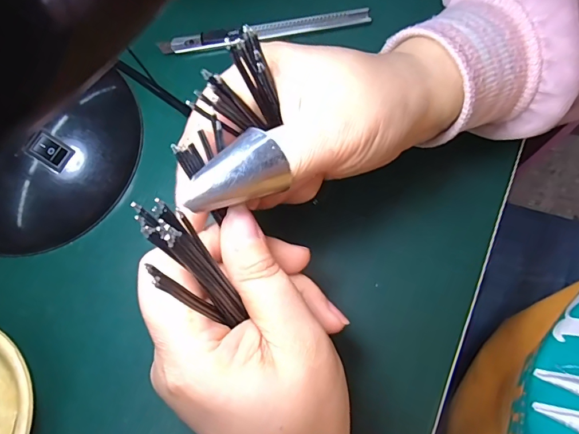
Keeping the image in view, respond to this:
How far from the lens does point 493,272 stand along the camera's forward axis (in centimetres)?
36.6

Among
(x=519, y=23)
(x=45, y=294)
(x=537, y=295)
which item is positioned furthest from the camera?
(x=537, y=295)

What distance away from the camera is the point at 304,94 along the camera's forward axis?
15.5 cm

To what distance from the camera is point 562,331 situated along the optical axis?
22.7cm

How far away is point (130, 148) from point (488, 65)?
185mm

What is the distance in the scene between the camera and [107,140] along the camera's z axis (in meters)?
0.227

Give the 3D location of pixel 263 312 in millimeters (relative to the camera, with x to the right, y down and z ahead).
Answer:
(-10, 34, 146)

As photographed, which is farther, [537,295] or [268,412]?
[537,295]

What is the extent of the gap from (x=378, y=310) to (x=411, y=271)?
29 millimetres

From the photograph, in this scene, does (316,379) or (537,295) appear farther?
(537,295)

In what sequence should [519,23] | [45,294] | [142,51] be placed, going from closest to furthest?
[519,23] < [45,294] < [142,51]

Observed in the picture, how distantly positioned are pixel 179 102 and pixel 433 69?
0.150m

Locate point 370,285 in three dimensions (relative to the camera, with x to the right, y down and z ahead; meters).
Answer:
(0.044, 0.038, 0.236)

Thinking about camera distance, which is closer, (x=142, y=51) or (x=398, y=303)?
(x=398, y=303)

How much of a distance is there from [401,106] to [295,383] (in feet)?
0.351

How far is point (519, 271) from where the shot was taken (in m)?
0.366

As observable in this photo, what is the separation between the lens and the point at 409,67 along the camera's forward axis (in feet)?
0.559

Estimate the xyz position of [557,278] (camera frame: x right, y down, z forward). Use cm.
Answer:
(21.5, 4.9, 36.1)

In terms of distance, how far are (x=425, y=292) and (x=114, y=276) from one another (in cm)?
17.5

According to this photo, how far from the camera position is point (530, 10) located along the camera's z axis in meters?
0.182

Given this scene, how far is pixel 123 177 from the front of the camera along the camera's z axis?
0.756ft

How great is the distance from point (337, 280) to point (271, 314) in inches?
3.78

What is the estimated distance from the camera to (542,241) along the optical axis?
1.235 ft
